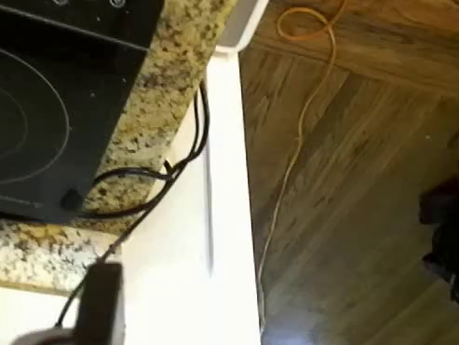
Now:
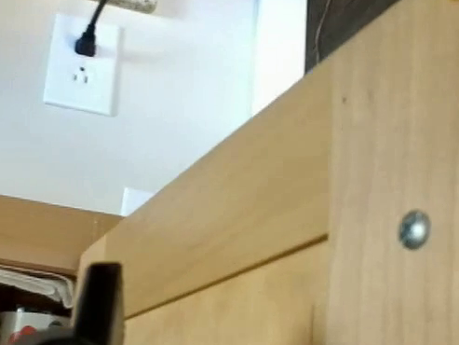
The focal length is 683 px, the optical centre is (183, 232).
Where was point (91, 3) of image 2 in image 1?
[59, 299]
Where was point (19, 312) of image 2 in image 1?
out of view
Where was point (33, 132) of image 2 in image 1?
out of view
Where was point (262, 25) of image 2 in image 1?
[217, 304]
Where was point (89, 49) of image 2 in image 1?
out of view
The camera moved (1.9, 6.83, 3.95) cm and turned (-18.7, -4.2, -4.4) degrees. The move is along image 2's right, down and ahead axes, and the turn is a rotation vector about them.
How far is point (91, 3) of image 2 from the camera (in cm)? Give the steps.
Same point in image 1: (59, 299)
Lens distortion: small
Without the rotation = (59, 299) rotated by (18.7, 4.2, 4.4) degrees = (112, 66)
Disparity in y = 66 - 3 = 63 px
Pixels from centre = 66 - 232 = -166 px
Depth = (focal length * move down - pixels from centre * move ahead) / disparity = (683 * 6.83 - (-166) * 3.95) / 63 = (4664.89 - (-655.7)) / 63 = 5320.59 / 63 = 84.5 cm
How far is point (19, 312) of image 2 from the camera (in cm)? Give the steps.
Same point in image 1: out of view, so can't triangulate
Estimated depth ~ 48.1 cm
